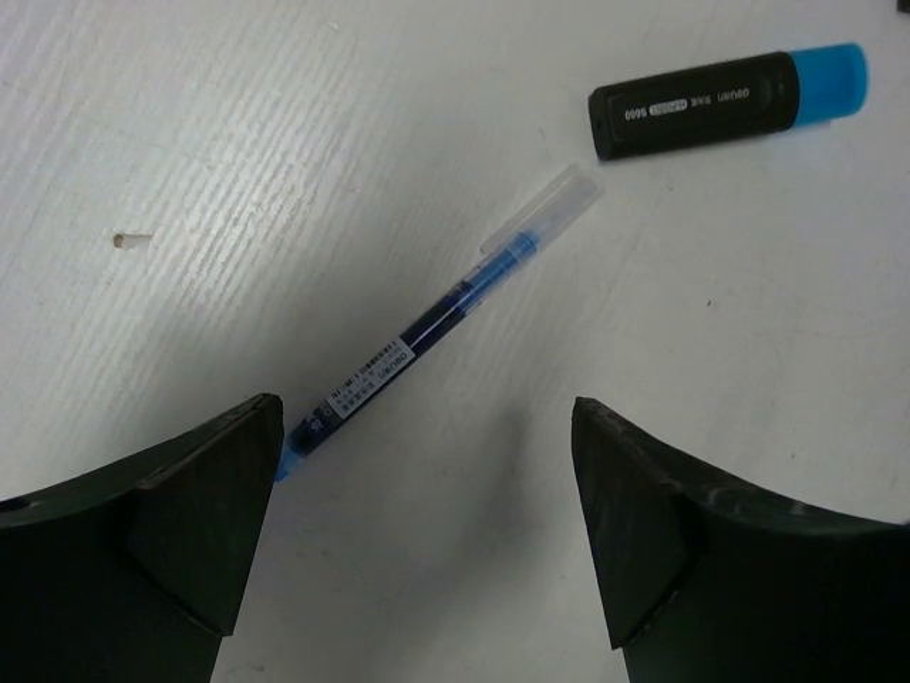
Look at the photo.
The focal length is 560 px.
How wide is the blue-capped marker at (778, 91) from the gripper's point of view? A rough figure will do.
Around 1 inch.

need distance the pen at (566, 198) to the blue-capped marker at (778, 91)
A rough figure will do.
Around 3 inches.

